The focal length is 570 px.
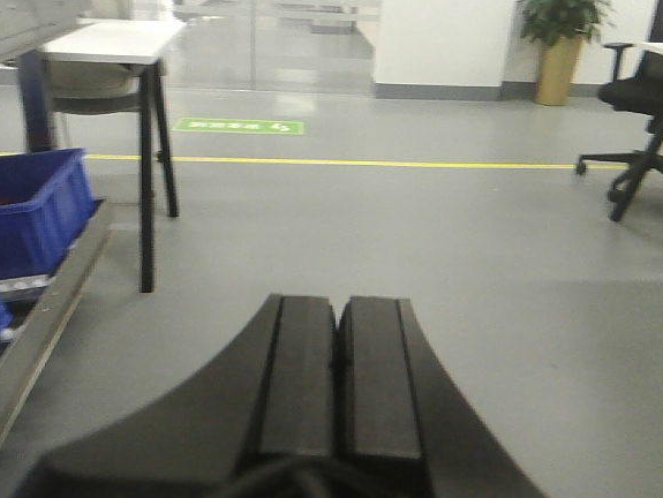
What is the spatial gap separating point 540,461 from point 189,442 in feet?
4.488

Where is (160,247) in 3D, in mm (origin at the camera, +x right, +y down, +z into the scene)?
(-613, -7, 2048)

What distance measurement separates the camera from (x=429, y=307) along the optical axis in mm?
1779

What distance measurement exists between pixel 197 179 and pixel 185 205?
0.316 m

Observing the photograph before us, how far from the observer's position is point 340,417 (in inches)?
3.36

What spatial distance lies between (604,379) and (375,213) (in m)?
1.117

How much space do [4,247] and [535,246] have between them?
1766 millimetres

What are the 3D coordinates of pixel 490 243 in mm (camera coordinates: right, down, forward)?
(607, -21, 2185)

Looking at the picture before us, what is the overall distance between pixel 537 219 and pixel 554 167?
73.6cm

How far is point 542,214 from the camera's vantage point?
2446 mm

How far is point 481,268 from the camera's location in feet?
6.605

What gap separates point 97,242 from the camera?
1437 millimetres

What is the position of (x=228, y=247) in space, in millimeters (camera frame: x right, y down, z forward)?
(-371, -7, 2061)

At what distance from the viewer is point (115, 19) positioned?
2.131m

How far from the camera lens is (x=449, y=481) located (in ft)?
0.238

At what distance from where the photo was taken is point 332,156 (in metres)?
3.027

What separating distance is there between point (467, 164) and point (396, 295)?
4.643ft

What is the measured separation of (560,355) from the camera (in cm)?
160.4

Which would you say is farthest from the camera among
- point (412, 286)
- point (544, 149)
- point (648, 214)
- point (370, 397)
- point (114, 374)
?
point (544, 149)

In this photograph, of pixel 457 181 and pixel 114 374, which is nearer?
pixel 114 374

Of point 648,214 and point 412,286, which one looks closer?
point 412,286

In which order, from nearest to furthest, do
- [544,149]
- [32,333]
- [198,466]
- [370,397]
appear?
[198,466], [370,397], [32,333], [544,149]

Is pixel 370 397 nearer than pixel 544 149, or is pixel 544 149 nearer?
pixel 370 397
